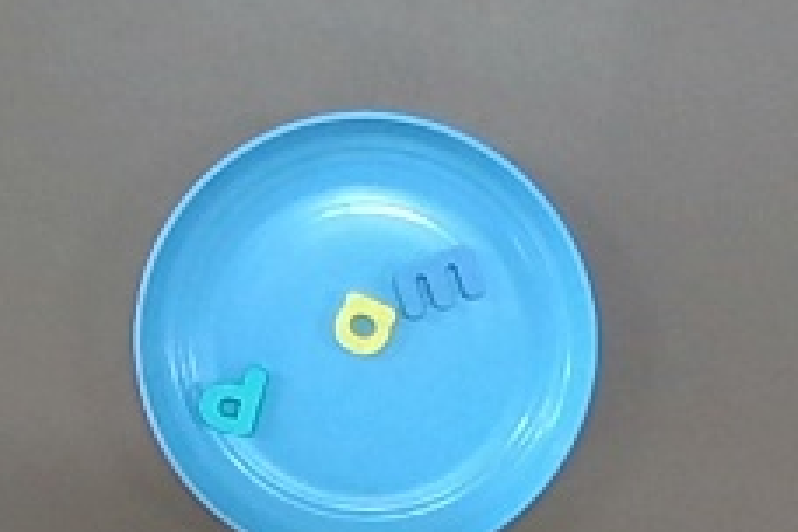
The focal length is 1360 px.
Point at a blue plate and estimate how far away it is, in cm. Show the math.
Location: (495, 456)
Edge pixels: (134, 343), (600, 343)
Span in pixels = 600 - 134 = 466 px
Real span ≈ 19.9 cm
Distance from the camera = focal length · real span / span in pixels = 1360 · 19.9 / 466 = 58.1 cm
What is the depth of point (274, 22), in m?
0.580
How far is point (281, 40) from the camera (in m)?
0.581
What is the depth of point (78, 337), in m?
0.601
